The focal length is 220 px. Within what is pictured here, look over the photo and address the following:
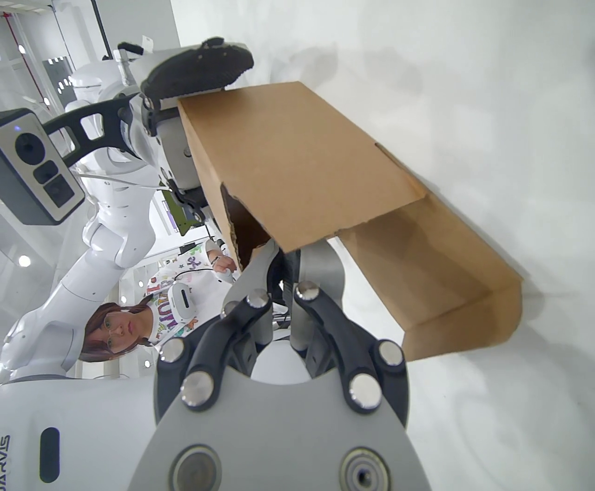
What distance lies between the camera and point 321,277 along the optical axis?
91 mm

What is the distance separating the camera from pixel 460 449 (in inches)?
4.82

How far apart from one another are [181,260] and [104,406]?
2.307 ft

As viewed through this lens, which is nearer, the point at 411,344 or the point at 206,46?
the point at 206,46

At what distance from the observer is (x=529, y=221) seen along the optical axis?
62mm

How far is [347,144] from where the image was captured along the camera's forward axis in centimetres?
10.5

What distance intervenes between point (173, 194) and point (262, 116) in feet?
0.347

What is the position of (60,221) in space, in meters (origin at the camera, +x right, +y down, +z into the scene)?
(-0.152, -0.007, 0.136)

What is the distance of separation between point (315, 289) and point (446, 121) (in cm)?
7.5

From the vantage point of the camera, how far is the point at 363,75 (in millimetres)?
98

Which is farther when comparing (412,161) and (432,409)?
(432,409)

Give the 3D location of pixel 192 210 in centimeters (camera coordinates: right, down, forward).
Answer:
(-8.1, -1.9, 18.0)

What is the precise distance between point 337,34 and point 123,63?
190 mm

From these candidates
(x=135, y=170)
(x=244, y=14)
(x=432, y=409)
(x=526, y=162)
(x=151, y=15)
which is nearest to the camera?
(x=526, y=162)

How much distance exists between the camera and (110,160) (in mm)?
262

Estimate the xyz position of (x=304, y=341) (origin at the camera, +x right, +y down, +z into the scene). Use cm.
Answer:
(0.5, 4.2, 8.6)

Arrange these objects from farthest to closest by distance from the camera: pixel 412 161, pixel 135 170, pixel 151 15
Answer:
pixel 151 15 > pixel 135 170 > pixel 412 161

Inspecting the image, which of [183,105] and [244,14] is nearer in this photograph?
[183,105]

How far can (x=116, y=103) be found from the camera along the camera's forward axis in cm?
17.7

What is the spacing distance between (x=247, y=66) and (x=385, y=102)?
7.6 cm

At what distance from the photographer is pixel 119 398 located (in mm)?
342

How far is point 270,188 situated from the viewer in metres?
0.087

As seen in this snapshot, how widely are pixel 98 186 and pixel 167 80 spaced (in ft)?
0.961
